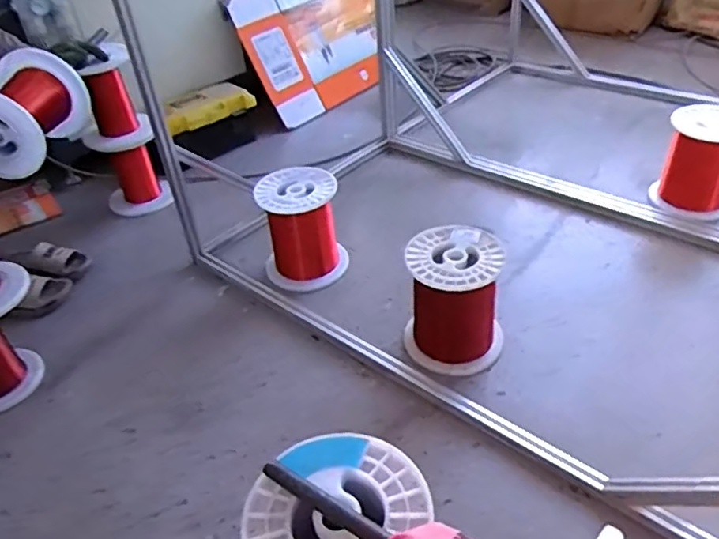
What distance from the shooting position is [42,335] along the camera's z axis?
4.774 ft

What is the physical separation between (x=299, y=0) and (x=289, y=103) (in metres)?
0.417

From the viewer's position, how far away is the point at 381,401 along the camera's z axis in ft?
3.843

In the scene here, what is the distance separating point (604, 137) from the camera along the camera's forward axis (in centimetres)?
196.7

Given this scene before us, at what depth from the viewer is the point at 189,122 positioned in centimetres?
193.9

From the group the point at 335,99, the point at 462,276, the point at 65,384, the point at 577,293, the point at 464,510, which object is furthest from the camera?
the point at 335,99

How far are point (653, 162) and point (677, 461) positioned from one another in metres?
1.050

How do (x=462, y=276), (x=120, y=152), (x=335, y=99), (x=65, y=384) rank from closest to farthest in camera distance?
(x=462, y=276)
(x=65, y=384)
(x=120, y=152)
(x=335, y=99)

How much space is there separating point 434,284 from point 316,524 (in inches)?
24.66

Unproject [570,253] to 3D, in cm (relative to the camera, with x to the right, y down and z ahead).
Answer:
(53.3, -4.1, 151.4)

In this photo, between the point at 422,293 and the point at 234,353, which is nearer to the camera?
the point at 422,293

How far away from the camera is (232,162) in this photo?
204.3 centimetres

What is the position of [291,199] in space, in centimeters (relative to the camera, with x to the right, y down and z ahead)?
(-15.7, -16.2, 139.1)

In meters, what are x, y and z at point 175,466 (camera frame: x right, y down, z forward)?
(-0.344, 0.368, 1.117)

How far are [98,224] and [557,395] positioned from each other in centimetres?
138.0

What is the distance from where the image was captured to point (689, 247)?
1.487 metres

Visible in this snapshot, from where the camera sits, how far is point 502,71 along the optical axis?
2354 mm

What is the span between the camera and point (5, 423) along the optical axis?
4.062ft

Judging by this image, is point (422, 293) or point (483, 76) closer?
point (422, 293)

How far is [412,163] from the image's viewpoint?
6.210ft

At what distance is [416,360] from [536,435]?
28.5cm

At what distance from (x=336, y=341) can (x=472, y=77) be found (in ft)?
4.661

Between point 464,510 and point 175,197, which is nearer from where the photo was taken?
point 464,510
